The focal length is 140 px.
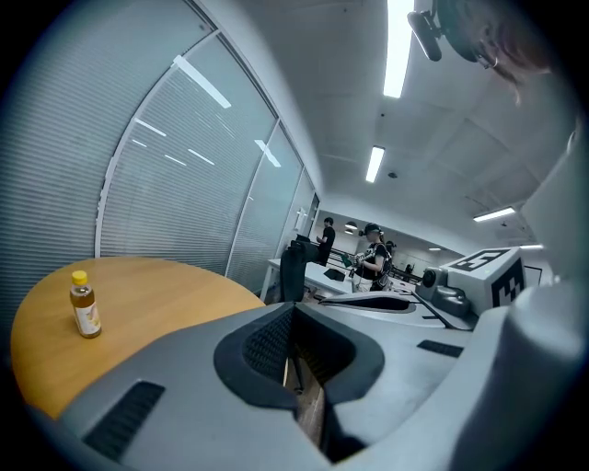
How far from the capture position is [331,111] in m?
2.04

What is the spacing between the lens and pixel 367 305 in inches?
5.24

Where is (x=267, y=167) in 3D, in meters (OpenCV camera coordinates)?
(-0.300, -0.792, 1.502)

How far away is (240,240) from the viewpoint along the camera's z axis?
1.46 m

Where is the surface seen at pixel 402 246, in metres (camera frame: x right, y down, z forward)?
(3.559, 0.321, 3.864)

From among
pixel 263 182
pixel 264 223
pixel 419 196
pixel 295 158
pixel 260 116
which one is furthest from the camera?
pixel 419 196

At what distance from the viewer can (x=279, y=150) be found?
1.58 metres

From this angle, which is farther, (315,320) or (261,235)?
(261,235)

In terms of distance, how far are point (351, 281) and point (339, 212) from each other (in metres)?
2.73

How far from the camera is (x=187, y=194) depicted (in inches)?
31.61

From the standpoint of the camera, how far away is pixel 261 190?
154.3 centimetres

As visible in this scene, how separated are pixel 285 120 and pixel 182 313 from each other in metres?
2.06

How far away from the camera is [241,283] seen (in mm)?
1680

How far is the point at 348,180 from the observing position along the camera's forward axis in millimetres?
3852

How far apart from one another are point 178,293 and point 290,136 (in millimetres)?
2018

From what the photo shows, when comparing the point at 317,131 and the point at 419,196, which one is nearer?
the point at 317,131

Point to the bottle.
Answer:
(85,304)

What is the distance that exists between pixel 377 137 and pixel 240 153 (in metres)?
2.80
